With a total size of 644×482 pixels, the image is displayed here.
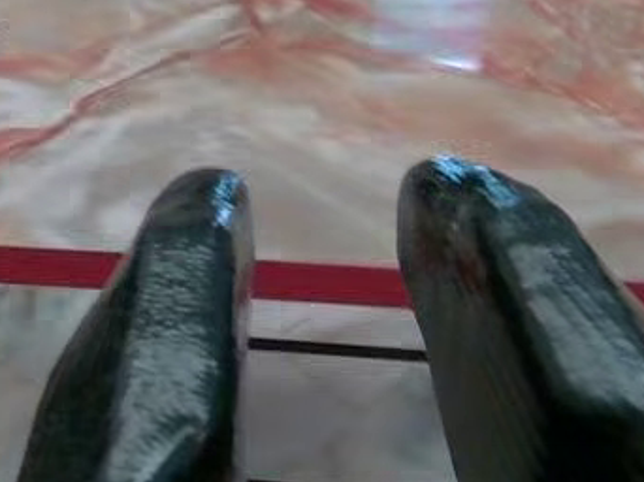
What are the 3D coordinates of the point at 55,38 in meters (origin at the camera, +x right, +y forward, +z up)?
(-0.154, 0.428, 0.116)

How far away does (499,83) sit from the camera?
37.9 centimetres

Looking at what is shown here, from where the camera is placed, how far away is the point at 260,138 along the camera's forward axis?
33.1 centimetres

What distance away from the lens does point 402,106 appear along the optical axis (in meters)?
0.357

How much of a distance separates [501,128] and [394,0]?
0.172 m

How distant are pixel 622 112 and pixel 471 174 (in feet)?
0.970

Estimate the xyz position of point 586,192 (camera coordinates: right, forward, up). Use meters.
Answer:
(0.098, 0.299, 0.018)

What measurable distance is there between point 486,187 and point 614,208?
0.738 ft

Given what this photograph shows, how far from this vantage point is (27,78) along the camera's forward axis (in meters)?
0.384

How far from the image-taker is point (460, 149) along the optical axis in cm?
32.4

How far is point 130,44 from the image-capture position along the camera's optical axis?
422 millimetres

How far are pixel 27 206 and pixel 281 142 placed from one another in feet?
0.355

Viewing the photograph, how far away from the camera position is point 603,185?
0.998 ft

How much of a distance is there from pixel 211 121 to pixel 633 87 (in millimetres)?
199

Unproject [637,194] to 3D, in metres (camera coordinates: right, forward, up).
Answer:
(0.117, 0.299, 0.017)

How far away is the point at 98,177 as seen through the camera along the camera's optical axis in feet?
0.997

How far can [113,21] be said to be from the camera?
17.73 inches
